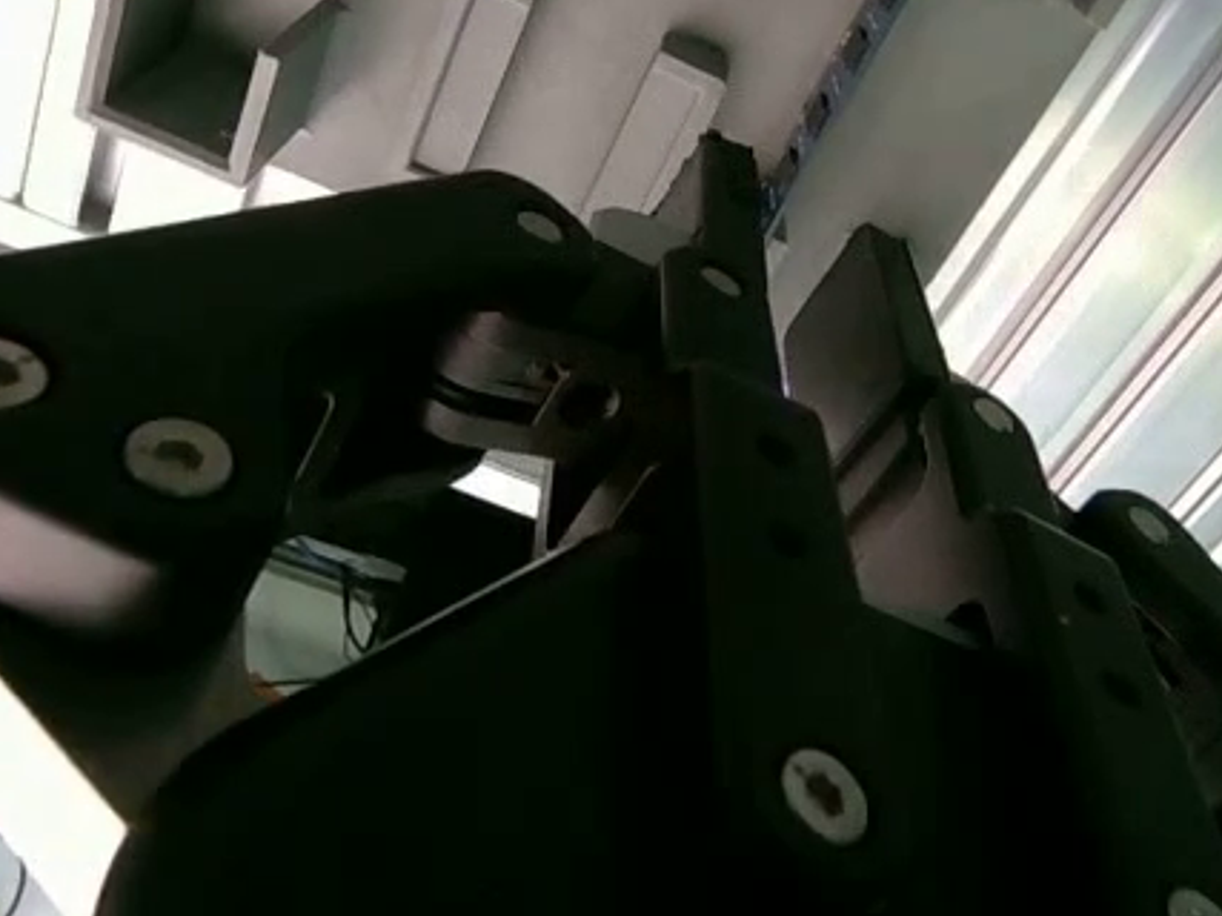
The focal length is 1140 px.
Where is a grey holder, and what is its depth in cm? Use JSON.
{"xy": [181, 93], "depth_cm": 25.8}
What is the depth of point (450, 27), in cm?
25.3
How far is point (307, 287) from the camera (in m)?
0.092
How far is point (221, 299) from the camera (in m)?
0.087
